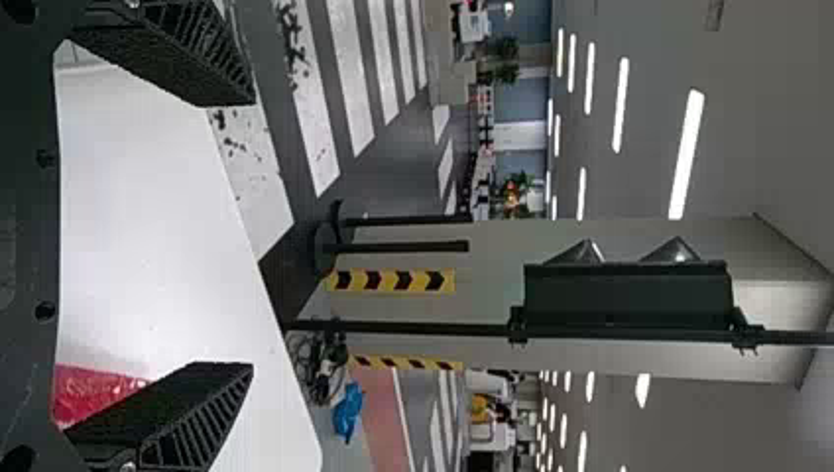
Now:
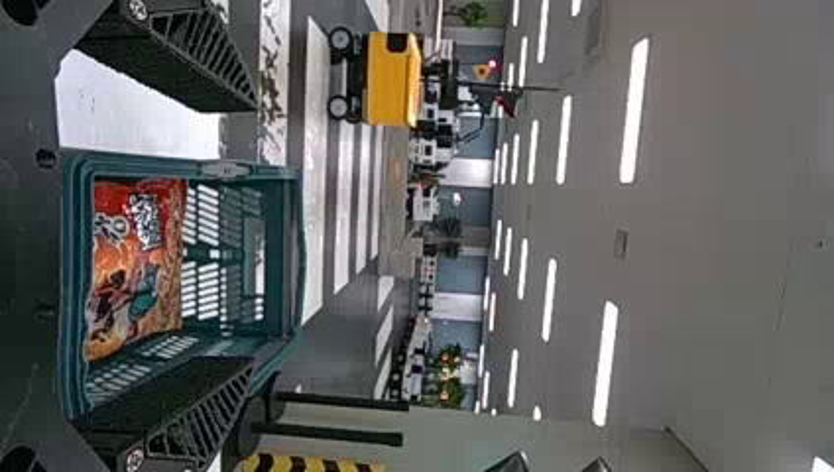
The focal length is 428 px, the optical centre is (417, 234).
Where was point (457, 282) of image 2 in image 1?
[517, 109]
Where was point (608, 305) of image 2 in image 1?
[693, 95]
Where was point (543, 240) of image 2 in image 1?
[614, 37]
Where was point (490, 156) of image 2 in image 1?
out of view
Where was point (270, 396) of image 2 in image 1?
[337, 222]
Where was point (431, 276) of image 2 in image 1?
[489, 107]
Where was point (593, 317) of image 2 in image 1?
[674, 113]
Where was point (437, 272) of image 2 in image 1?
[495, 101]
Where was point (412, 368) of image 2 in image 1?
[478, 199]
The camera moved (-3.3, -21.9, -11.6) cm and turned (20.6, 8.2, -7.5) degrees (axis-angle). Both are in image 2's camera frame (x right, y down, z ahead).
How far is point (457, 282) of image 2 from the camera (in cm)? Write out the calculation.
Same point in image 1: (517, 109)
Lens distortion: small
With the camera's turn undone = (517, 109) rotated by (-20.6, -8.2, 7.5) degrees = (456, 277)
Disparity in y = 277 - 282 = -5 px, too small to triangulate
Depth ≈ 1351.9 cm
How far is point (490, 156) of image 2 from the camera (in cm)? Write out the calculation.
Same point in image 1: out of view, so can't triangulate
Depth ≈ 1312.5 cm
